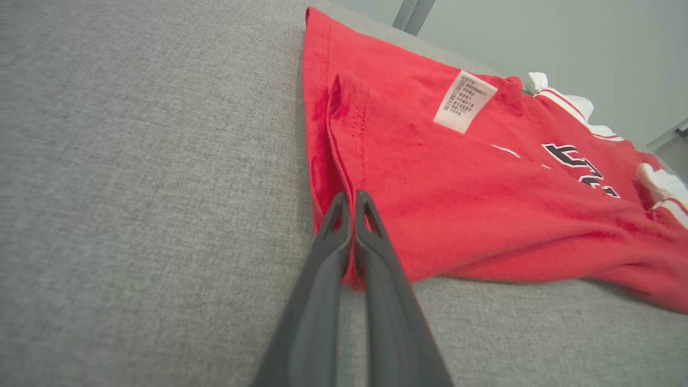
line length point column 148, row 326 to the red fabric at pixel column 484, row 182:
17.2 centimetres
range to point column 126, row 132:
11.3 centimetres
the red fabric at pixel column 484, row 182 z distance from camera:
15.7 centimetres
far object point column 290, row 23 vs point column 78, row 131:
point column 290, row 23
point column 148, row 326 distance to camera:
8.1 centimetres
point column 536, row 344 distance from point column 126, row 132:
21.7 centimetres
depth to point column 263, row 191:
11.9 centimetres
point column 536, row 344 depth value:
12.3 centimetres
